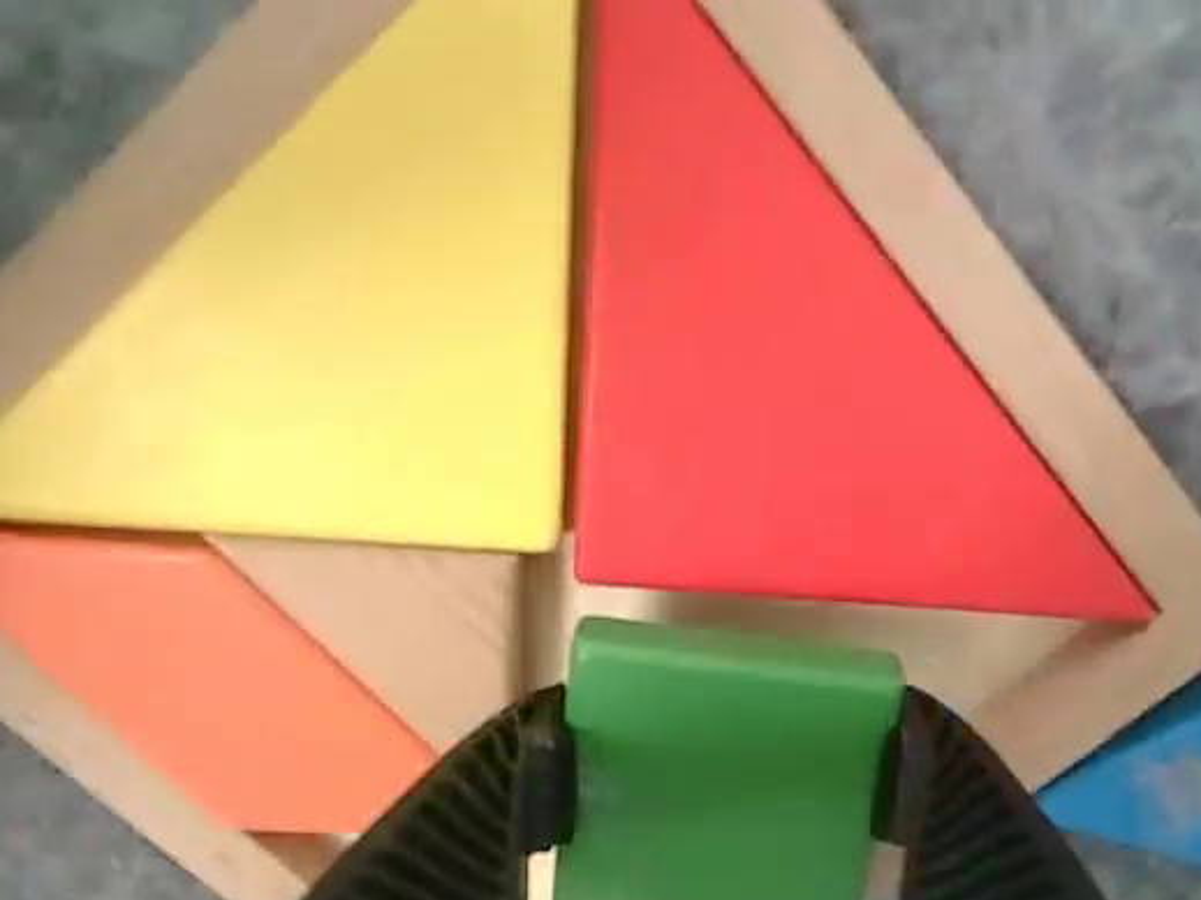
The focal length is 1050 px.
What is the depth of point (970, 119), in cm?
11.7
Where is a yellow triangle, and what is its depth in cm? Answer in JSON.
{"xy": [336, 364], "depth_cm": 11.1}
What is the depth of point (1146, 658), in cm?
12.8
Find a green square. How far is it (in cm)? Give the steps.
Location: (727, 746)
Endpoints: (580, 766), (872, 799)
Span in pixels = sqrt((872 - 580)**2 + (799 - 766)**2) = 294 px
Real span ~ 3.1 cm
Depth = focal length * real span / span in pixels = 1050 * 3.1 / 294 = 11.1 cm
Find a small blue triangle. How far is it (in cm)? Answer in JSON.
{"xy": [1190, 785], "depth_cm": 13.7}
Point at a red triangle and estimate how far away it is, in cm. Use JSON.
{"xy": [794, 438], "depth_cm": 11.5}
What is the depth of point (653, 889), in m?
0.12
